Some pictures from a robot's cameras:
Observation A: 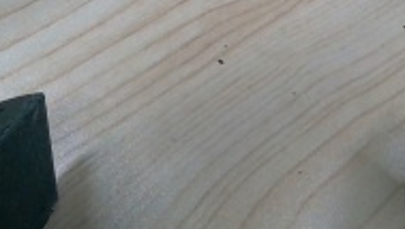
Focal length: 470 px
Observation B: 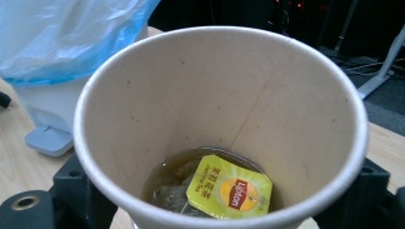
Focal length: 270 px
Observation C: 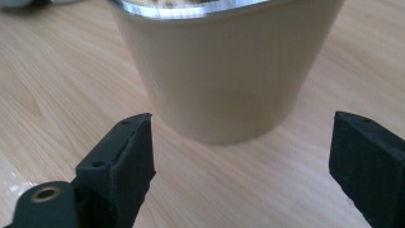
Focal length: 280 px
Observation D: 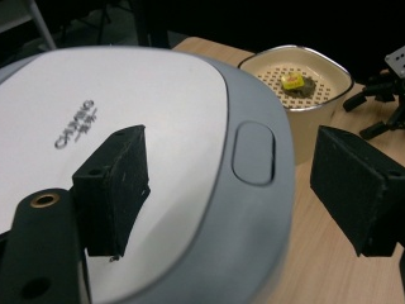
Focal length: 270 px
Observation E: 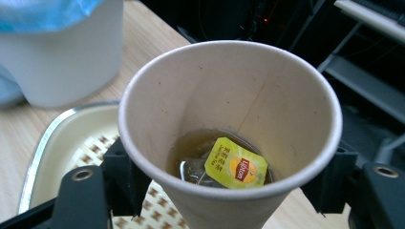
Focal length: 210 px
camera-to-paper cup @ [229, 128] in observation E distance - 14.6 centimetres.
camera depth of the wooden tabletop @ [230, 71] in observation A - 11.4 centimetres.
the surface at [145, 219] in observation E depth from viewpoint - 14.6 centimetres.
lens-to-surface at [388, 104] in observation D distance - 53.5 centimetres.
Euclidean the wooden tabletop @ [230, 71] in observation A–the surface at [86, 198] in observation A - 4.5 centimetres.
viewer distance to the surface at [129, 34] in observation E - 50.2 centimetres.
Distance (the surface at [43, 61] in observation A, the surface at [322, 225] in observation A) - 7.6 centimetres.
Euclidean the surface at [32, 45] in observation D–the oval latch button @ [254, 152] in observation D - 237.2 centimetres.
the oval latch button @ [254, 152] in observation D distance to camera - 13.6 centimetres.
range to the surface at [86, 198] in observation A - 9.9 centimetres.
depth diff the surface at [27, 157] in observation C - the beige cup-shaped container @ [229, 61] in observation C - 8.8 centimetres.
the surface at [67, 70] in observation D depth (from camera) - 18.7 centimetres.
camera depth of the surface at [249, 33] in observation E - 190.2 centimetres.
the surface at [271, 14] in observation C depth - 11.5 centimetres.
